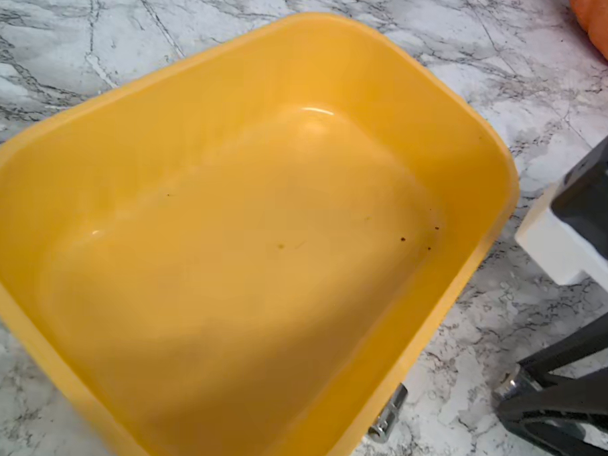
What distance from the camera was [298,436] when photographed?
0.188m

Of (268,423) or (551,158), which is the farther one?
(551,158)

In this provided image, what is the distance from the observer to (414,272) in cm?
25.7

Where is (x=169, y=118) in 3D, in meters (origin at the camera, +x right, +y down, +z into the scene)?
(-0.064, -0.048, 0.217)

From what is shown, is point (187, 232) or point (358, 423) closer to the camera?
point (358, 423)

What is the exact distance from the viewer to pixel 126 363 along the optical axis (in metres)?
0.193

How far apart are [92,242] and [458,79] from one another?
1.001 ft

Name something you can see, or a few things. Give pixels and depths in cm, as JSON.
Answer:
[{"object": "box", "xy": [242, 255], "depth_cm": 23.3}]

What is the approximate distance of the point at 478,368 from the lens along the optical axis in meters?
0.240

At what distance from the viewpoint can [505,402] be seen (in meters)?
0.227

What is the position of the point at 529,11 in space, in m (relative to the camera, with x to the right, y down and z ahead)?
(0.245, -0.220, 0.479)

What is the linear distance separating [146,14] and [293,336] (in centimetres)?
22.7

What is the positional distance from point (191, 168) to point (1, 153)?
0.100m

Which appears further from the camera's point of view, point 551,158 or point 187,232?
point 551,158

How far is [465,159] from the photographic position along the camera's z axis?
0.259m

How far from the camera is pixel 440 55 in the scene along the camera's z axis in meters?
0.386

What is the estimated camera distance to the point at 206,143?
25.2cm

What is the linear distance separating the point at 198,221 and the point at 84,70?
0.382ft
